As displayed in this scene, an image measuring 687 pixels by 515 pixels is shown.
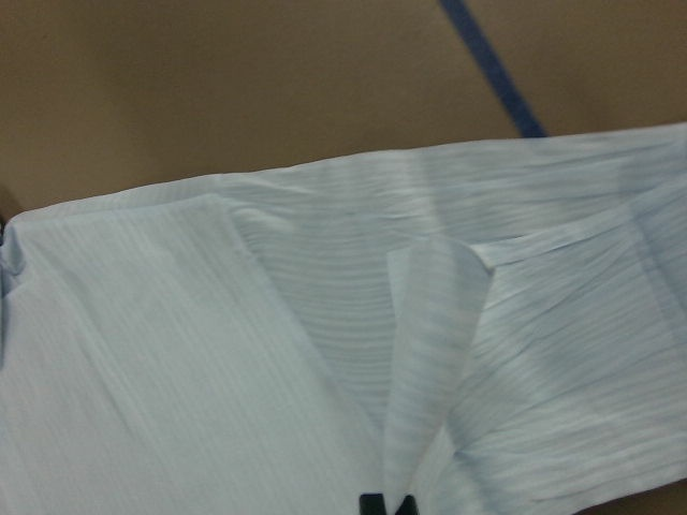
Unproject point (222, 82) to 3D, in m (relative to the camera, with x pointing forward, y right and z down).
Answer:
(0.281, -0.069, -0.099)

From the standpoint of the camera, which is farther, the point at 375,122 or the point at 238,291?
the point at 238,291

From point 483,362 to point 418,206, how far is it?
0.085 metres

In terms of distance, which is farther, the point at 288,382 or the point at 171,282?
the point at 171,282

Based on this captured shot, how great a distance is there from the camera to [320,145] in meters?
0.267

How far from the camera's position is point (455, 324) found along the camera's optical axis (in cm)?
24.7

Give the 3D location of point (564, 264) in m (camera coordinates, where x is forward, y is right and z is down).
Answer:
(0.238, 0.105, 0.004)

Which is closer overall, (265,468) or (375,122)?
(375,122)

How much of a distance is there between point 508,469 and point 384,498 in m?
0.089

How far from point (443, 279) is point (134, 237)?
187 mm

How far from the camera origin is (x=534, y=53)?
23.7 centimetres

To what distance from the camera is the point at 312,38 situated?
10.46 inches

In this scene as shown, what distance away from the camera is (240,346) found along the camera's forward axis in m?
0.283

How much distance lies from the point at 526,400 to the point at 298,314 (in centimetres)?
12.4

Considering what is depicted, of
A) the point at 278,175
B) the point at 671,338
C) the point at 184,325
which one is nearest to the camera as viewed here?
the point at 671,338

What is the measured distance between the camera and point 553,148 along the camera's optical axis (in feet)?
0.776

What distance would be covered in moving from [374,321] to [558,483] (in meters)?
0.120

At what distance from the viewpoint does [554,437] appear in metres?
0.243

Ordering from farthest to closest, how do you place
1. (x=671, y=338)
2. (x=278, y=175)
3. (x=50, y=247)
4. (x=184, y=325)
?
(x=50, y=247) → (x=184, y=325) → (x=278, y=175) → (x=671, y=338)

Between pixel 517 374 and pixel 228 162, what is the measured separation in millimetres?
192

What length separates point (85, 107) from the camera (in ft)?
1.010

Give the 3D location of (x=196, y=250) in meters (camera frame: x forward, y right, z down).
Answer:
(0.290, -0.086, -0.003)

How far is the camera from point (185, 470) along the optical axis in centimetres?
29.8
